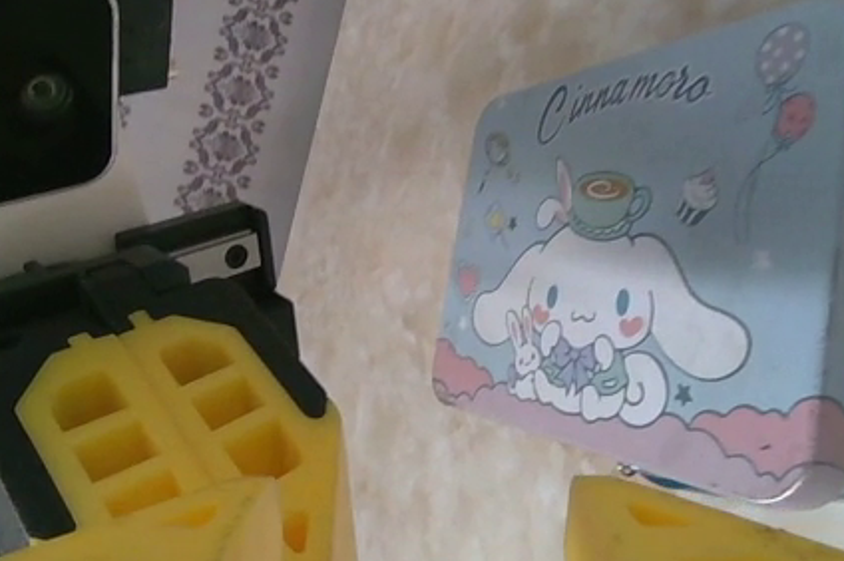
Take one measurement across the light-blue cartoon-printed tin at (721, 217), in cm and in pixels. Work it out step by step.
True size ≈ 12.7 cm
Endpoints: (698, 487), (739, 25)
Size in the image = sqrt((739 - 698)^2 + (487 - 25)^2) = 464 px
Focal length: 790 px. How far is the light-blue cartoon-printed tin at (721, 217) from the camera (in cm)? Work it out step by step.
Distance = focal length * true size / size in the image = 790 * 12.7 / 464 = 21.6 cm
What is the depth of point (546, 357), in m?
0.263
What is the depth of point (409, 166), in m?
0.568
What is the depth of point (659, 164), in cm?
23.6
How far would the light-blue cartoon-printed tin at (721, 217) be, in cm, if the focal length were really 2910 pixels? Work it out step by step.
Distance = focal length * true size / size in the image = 2910 * 12.7 / 464 = 79.6 cm
